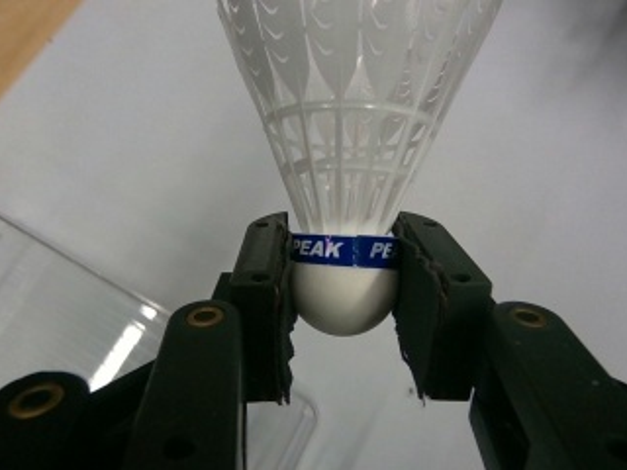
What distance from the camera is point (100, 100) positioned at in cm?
31.8

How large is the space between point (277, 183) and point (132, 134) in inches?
4.55

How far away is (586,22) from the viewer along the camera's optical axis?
1.130 ft

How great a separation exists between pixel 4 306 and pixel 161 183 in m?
0.132

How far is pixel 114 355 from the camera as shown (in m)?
0.272

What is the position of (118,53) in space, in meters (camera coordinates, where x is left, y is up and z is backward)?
(0.154, 0.143, -0.329)

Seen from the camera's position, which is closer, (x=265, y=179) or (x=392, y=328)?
(x=392, y=328)

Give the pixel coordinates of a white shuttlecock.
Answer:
(347, 147)

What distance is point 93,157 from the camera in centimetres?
30.7

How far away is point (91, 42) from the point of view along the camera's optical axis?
33.1 cm

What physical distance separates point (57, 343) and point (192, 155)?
0.156 meters

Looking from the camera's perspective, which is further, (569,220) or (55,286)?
(569,220)

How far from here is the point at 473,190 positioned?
0.308 m

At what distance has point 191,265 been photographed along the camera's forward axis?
0.945 ft

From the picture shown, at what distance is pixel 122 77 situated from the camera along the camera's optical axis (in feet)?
1.063

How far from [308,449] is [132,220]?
192 mm

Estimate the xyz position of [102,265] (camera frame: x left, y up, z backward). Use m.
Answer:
(0.144, -0.021, -0.286)

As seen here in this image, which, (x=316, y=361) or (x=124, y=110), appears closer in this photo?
(x=316, y=361)
